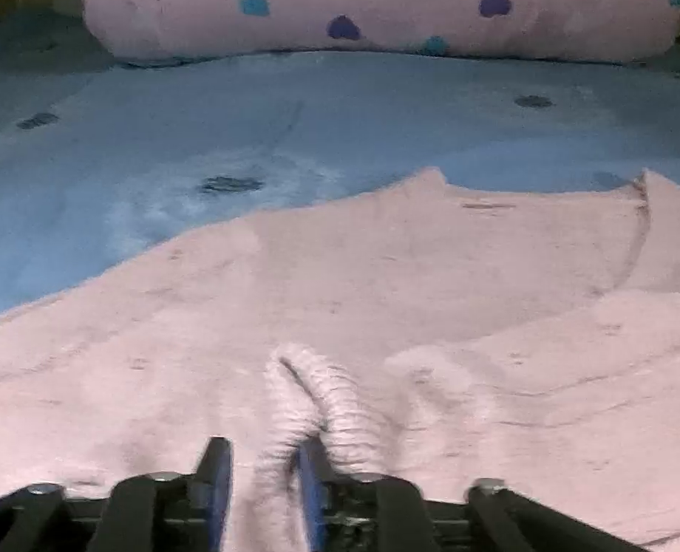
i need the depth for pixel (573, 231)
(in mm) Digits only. 326
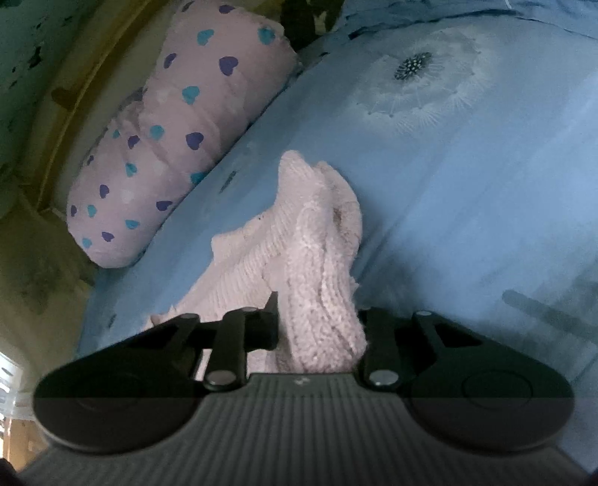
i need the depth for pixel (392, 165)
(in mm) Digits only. 180
